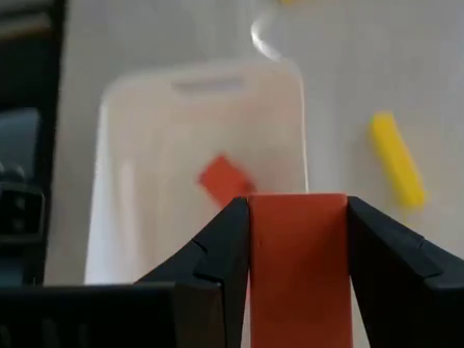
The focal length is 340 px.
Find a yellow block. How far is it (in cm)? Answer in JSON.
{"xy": [392, 151], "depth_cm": 25.0}
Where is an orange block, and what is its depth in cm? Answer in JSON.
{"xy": [300, 280], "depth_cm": 8.9}
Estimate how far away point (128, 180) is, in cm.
24.7
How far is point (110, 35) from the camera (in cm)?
34.3
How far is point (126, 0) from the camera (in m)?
0.352
